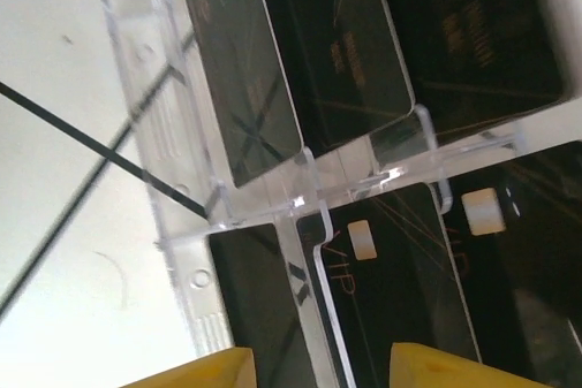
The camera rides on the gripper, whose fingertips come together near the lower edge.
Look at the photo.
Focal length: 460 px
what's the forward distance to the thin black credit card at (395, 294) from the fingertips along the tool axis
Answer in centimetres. Approx. 3.2 centimetres.
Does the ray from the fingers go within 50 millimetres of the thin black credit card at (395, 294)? yep
